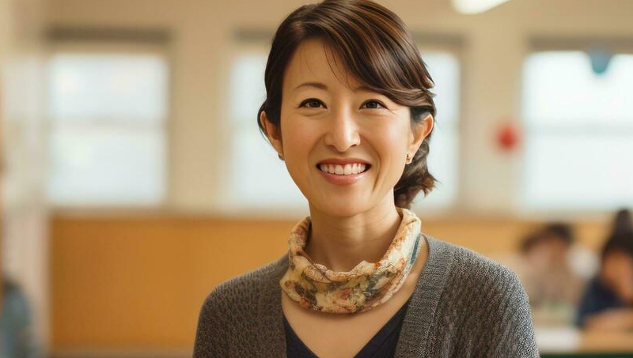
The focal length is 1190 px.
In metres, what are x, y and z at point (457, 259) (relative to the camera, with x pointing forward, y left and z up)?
(1.42, -0.17, -0.10)

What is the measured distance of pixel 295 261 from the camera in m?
1.43

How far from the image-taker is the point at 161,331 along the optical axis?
8565mm

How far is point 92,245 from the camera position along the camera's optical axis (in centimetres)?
853

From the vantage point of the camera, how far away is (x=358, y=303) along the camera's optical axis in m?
1.39

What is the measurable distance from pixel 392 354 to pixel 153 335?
24.1ft

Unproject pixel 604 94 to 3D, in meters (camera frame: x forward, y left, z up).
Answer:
(9.10, -2.20, 0.64)

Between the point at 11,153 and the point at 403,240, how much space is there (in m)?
5.48

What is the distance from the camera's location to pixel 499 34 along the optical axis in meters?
8.90

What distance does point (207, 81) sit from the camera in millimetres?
8722

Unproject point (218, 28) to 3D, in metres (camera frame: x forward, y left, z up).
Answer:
(8.72, 0.71, 1.09)

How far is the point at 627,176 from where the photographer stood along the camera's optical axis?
9119 mm

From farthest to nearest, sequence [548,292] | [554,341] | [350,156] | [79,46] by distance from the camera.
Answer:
[79,46]
[548,292]
[554,341]
[350,156]

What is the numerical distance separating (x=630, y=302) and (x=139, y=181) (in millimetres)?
4276

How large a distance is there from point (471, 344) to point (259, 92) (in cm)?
757

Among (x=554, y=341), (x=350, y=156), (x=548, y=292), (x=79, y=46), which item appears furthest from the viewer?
(x=79, y=46)

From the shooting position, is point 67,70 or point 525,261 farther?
point 67,70

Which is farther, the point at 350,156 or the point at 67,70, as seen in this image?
the point at 67,70

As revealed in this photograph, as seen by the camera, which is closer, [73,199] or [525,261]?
[525,261]

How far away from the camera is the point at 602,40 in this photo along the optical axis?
353 inches

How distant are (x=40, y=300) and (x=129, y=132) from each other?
1440 millimetres

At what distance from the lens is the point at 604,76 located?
904 centimetres

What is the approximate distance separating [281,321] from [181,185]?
7373 mm
